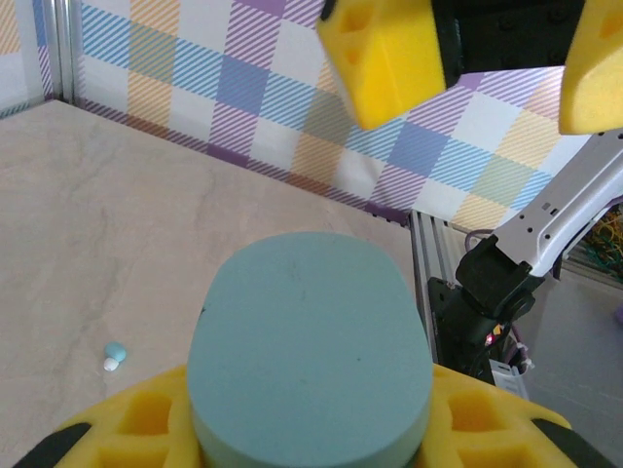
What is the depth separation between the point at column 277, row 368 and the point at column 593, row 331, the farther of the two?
57.5 centimetres
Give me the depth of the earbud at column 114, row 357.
35.1 centimetres
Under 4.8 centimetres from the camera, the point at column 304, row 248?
No
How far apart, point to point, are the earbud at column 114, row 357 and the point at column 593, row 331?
72.1 centimetres
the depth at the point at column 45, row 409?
31.2 centimetres
